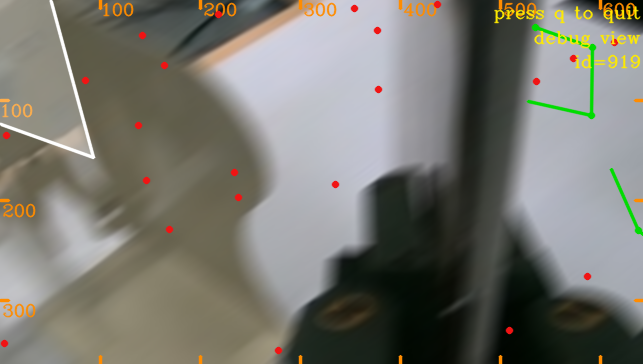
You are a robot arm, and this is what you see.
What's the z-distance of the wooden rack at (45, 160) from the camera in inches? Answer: 13.2 inches.
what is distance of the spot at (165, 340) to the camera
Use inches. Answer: 13.7 inches.
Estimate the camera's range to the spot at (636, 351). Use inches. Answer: 2.5 inches.
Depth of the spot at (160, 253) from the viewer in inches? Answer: 15.5 inches.
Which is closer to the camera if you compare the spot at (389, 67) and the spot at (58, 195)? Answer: The spot at (58, 195).
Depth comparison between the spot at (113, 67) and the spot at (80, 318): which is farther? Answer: The spot at (80, 318).
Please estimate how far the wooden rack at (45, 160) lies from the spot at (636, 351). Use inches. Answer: 13.0 inches.
